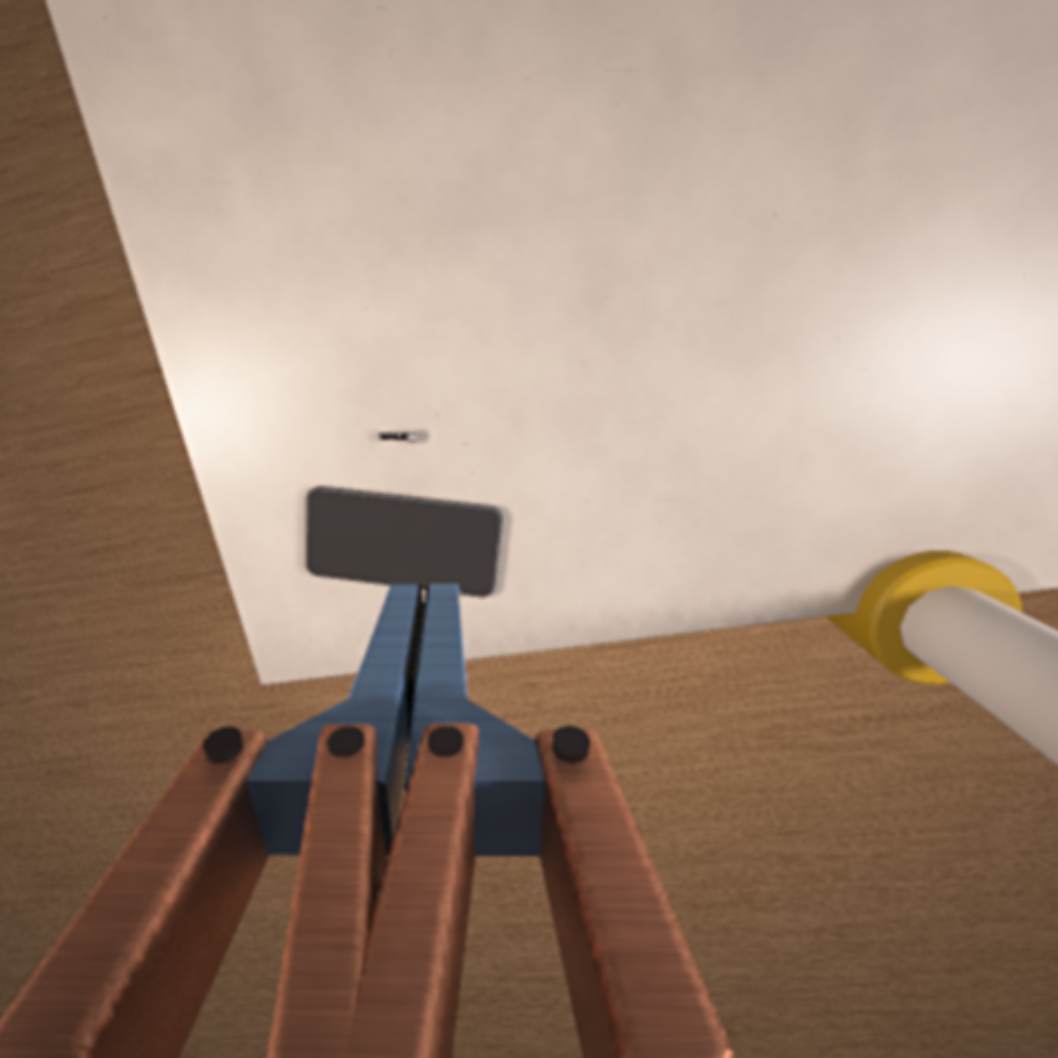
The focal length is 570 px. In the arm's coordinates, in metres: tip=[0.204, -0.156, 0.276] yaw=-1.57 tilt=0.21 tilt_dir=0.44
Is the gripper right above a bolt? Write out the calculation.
Bolt: at (399, 437)
Going straight down, the gripper lands at: (501, 440)
Gap right in the image ≈ -0.069 m
Gap up in the image ≈ 0.003 m
Image right, in the arm's axes = (cos(yaw), sin(yaw)) = (cos(-1.57), sin(-1.57)) = (0.001, -1.000)
Image up, in the arm's axes = (-sin(yaw), cos(yaw)) = (1.000, 0.001)
Move = gap right × image right + gap up × image up = -0.069 × (0.001, -1.000) + 0.003 × (1.000, 0.001) = (0.003, 0.069) m
Goal = tip + move = (0.204, -0.156) + (0.003, 0.069) = (0.207, -0.087) m
Length of the move = √(0.003² + 0.069²) = 0.069 m
Lined up (within 0.02 m)? 0.069 ≥ 0.02, so no
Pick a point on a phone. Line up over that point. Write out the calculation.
Phone: at (401, 540)
Going straight down, the gripper lands at: (501, 440)
Gap right in the image ≈ -0.071 m
Gap up in the image ≈ -0.070 m
Image right, in the arm's axes = (cos(yaw), sin(yaw)) = (cos(-1.57), sin(-1.57)) = (0.001, -1.000)
Image up, in the arm's axes = (-sin(yaw), cos(yaw)) = (1.000, 0.001)
Move = gap right × image right + gap up × image up = -0.071 × (0.001, -1.000) + (-0.070) × (1.000, 0.001) = (-0.070, 0.071) m
Goal = tip + move = (0.204, -0.156) + (-0.070, 0.071) = (0.134, -0.085) m
Length of the move = √((-0.070)² + 0.071²) = 0.100 m
Lined up to begin with (within 0.02 m)? 0.100 ≥ 0.02, so no
